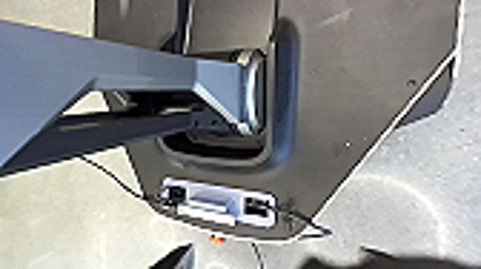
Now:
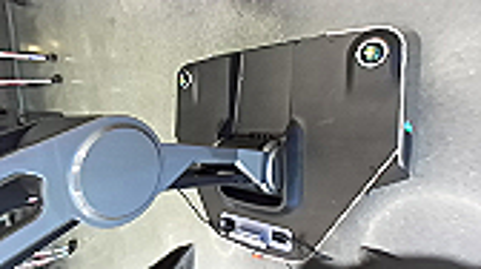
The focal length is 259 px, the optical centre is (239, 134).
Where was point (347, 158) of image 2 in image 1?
[372, 73]
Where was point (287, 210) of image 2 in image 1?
[271, 163]
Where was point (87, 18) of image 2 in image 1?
out of view
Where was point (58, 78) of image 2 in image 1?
out of view
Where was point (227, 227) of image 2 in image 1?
[173, 199]
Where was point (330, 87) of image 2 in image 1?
out of view
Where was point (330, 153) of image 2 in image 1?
[343, 67]
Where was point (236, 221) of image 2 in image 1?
[187, 190]
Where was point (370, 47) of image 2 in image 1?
out of view
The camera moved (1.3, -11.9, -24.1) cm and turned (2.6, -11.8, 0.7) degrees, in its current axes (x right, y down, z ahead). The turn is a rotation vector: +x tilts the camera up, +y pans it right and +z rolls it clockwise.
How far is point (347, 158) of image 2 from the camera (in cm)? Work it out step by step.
Same point in image 1: (372, 73)
Lens distortion: small
Without the rotation = (372, 73) rotated by (-2.6, 11.8, -0.7) degrees = (446, 75)
Disparity in x = 446 − 347 = 99 px
Pixels from centre = 446 − 239 = 207 px
Depth = (focal length × move right − pixels from centre × move ahead) ÷ disparity = (259 × 1.3 − 207 × (-24.1)) ÷ 99 = (336.7 − (-4988.7)) ÷ 99 = 5325.4 ÷ 99 = 53.8 cm
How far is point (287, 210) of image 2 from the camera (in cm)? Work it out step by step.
Same point in image 1: (271, 163)
Lens distortion: small
Without the rotation = (271, 163) rotated by (-2.6, 11.8, -0.7) degrees = (328, 176)
Disparity in x = 328 − 287 = 41 px
Pixels from centre = 328 − 239 = 89 px
Depth = (focal length × move right − pixels from centre × move ahead) ÷ disparity = (259 × 1.3 − 89 × (-24.1)) ÷ 41 = (336.7 − (-2144.9)) ÷ 41 = 2481.6 ÷ 41 = 60.5 cm
